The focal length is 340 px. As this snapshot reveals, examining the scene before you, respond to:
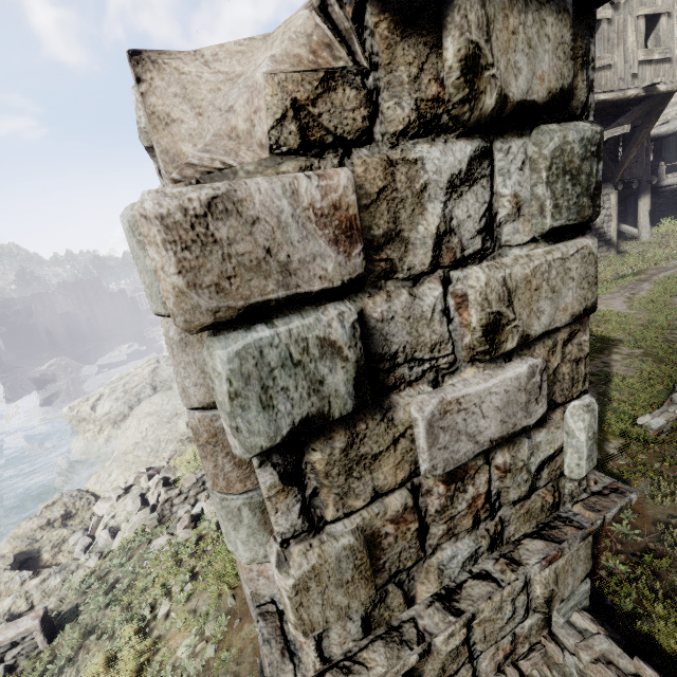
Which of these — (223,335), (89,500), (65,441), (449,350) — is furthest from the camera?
(65,441)

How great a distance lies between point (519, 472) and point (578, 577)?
1.45 m

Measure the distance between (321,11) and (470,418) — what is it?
2124 mm

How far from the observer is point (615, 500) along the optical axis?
9.00 feet

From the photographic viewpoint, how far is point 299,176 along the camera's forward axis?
144 centimetres

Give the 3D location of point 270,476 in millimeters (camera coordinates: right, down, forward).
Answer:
(-338, 683, 1675)

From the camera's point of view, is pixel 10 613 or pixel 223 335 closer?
pixel 223 335

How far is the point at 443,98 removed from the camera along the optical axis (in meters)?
1.66

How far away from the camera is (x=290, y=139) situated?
142 centimetres

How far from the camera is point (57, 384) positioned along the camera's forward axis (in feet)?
113

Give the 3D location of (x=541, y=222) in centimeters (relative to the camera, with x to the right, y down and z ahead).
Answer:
(121, -69, 201)

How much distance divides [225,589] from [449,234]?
6381 millimetres

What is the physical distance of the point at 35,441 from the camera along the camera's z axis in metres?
20.7

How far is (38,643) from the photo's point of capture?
621 cm

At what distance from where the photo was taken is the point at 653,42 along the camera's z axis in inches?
427

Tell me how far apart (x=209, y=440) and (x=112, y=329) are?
297 feet

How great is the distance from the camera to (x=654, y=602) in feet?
11.6

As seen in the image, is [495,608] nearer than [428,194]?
No

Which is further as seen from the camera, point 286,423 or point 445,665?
point 445,665

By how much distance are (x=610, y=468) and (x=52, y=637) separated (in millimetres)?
10316

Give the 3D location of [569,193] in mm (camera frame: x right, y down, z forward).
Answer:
(1380, -869, 2021)

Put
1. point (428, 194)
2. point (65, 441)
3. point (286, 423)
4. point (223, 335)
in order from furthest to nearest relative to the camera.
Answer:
point (65, 441), point (428, 194), point (286, 423), point (223, 335)

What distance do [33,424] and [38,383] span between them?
1149 centimetres
